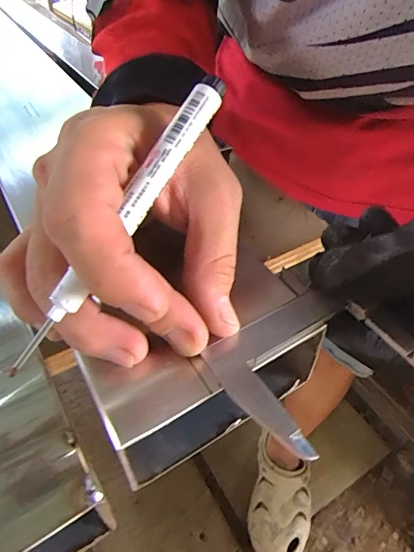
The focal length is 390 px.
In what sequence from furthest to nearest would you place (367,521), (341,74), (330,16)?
(367,521)
(341,74)
(330,16)

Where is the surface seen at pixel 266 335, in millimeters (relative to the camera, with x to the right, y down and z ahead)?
(25, 25, 168)

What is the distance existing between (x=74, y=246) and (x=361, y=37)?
22.0 cm

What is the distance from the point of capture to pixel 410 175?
14.72 inches

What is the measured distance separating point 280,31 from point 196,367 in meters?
0.235

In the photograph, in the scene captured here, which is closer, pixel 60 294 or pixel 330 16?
pixel 60 294

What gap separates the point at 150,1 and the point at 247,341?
0.674 ft

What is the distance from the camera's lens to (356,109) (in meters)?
0.344

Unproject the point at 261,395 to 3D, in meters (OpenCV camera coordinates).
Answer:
(0.020, 0.044, 0.150)

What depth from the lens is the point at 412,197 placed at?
0.385m

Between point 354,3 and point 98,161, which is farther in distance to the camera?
point 354,3

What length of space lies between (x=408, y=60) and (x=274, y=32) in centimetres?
9.0

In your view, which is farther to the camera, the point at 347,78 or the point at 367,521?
the point at 367,521

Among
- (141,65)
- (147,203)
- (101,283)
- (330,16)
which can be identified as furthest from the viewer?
(330,16)

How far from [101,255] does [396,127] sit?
33.4cm

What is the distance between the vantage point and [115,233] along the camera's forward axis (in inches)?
4.70

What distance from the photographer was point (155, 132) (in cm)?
15.0

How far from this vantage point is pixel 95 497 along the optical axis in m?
0.138

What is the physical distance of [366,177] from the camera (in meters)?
0.375

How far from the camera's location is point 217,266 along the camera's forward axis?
16.0 cm

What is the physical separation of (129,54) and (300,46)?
0.388 feet

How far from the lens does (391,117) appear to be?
13.61 inches

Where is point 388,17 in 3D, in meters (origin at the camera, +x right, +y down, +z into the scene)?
(0.100, -0.143, 0.212)
